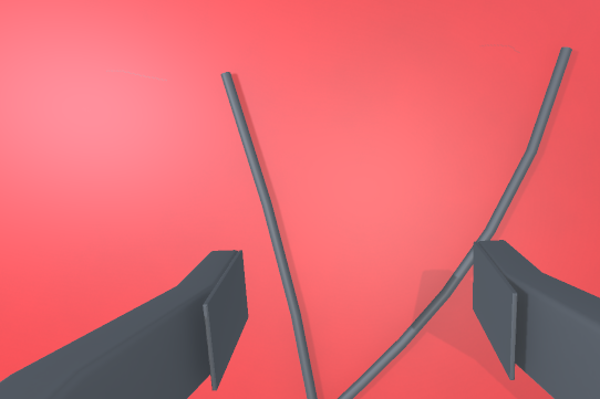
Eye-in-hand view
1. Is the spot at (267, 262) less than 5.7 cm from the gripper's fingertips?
nope
